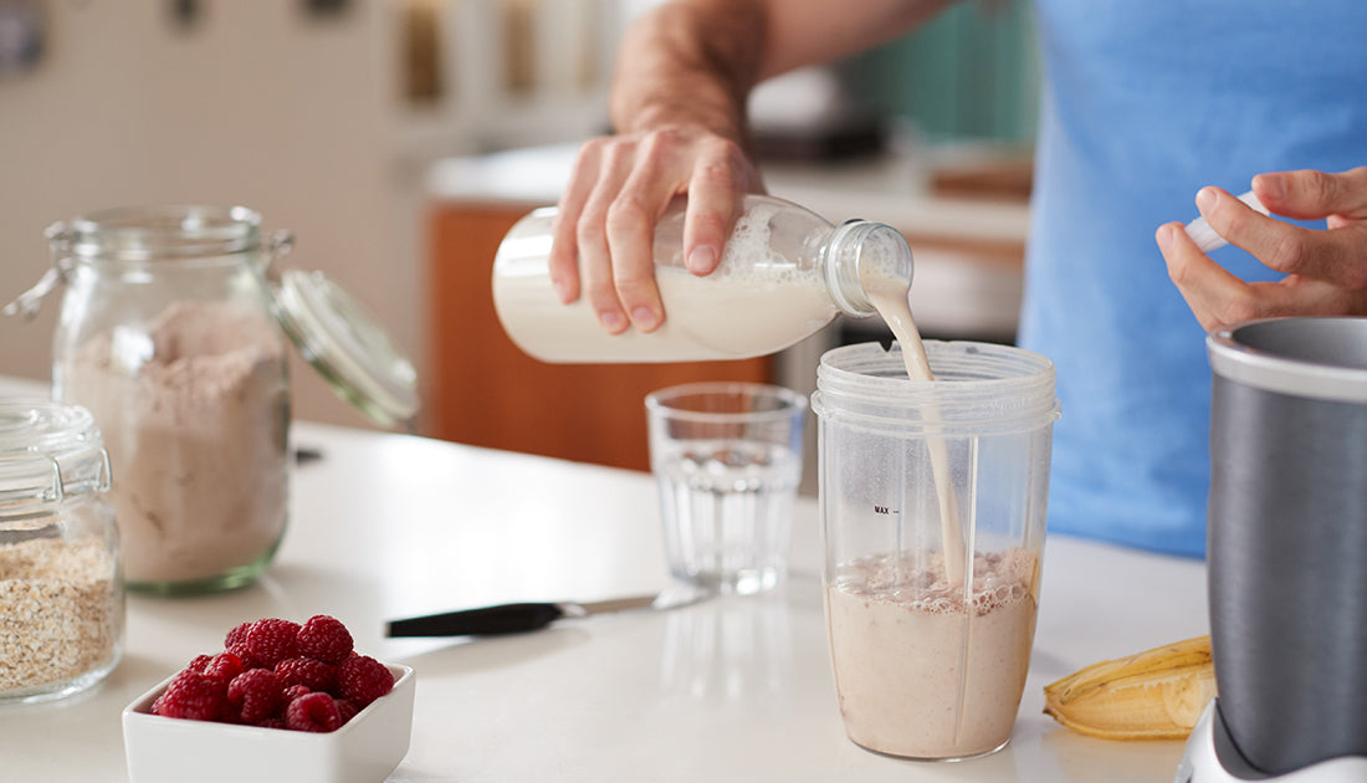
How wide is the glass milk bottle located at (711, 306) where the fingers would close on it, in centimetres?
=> 7.5 centimetres
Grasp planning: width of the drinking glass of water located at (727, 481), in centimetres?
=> 7.7 centimetres
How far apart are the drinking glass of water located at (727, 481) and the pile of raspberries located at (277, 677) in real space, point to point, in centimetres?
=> 34.4 centimetres
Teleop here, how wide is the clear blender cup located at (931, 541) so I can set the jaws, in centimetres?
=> 9.2 centimetres
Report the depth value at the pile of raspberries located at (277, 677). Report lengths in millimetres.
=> 869 millimetres
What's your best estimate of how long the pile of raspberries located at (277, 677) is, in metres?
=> 0.095 metres
